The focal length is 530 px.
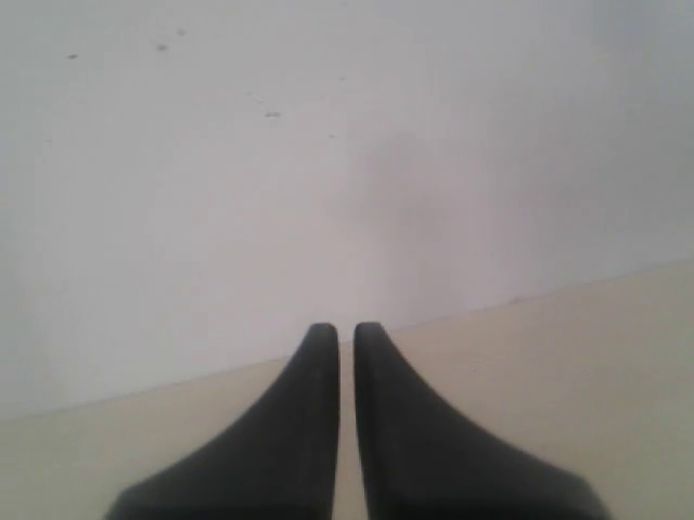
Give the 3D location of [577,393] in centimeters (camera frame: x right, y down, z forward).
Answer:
(23.1, 15.7, 53.5)

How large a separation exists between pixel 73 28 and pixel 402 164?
1.196 feet

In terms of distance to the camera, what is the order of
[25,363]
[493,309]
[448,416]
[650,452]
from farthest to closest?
[493,309]
[25,363]
[650,452]
[448,416]

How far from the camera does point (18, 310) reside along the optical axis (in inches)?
22.19

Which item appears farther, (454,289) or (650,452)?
(454,289)

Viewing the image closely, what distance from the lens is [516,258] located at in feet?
2.342

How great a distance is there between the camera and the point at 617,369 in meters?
0.567

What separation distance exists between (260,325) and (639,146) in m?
0.541

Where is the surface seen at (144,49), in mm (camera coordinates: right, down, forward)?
(-198, -185, 532)

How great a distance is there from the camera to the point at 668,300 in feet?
2.277

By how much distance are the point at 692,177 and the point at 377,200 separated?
455 mm

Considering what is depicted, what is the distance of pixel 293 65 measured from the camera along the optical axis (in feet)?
1.864

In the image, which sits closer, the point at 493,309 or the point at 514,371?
the point at 514,371

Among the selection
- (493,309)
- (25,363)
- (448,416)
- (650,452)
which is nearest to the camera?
(448,416)

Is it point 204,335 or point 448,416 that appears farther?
point 204,335

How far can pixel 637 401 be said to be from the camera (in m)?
0.513

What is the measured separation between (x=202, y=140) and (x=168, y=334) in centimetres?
22.4

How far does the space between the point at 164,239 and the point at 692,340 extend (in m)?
0.594

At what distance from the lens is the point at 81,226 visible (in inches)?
21.95

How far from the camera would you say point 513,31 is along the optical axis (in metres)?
0.622

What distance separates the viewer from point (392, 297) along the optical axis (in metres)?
0.679

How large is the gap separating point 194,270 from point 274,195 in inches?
4.82

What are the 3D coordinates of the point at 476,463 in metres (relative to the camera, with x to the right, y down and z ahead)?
(0.017, 0.029, 0.068)
